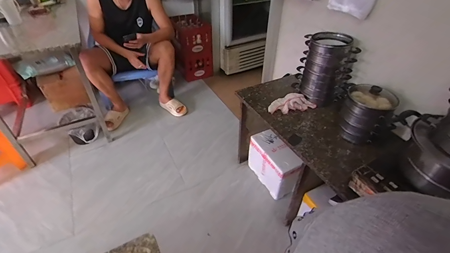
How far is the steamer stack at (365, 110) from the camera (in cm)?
97.5
